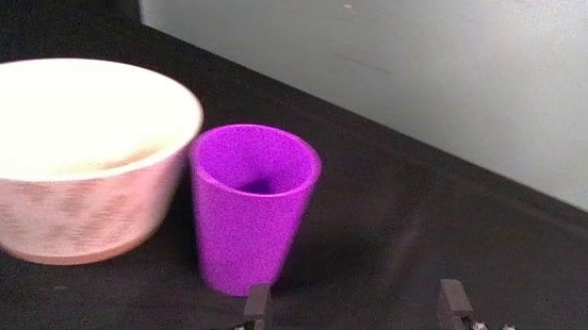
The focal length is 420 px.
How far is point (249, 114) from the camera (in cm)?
41.9
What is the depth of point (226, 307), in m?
0.233
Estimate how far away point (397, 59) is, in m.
0.728
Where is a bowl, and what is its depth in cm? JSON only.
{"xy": [88, 137], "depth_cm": 29.0}
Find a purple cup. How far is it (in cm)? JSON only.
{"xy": [255, 171], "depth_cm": 24.9}
